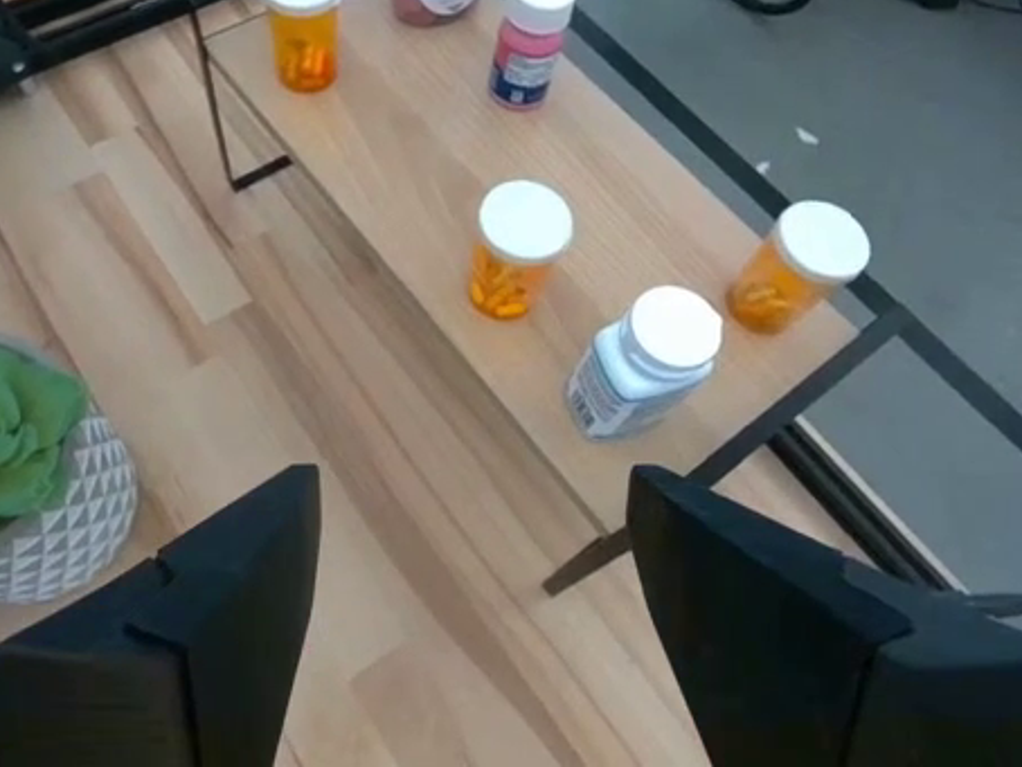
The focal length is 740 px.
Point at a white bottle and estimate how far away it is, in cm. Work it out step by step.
Position in the image: (647, 363)
Edge pixels: (611, 327), (676, 402)
Size in pixels = √((676 - 611)² + (402 - 327)²) = 99 px
Actual size ≈ 4.3 cm
Depth = focal length · actual size / size in pixels = 740 · 4.3 / 99 = 32.1 cm
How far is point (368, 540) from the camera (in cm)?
49.1
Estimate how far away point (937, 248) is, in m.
1.690
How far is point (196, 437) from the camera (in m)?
0.513
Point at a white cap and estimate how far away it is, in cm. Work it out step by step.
Position in the image: (820, 241)
Edge pixels: (788, 209), (855, 275)
Size in pixels = √((855 - 788)² + (275 - 209)²) = 94 px
Actual size ≈ 4.5 cm
Depth = focal length · actual size / size in pixels = 740 · 4.5 / 94 = 35.4 cm
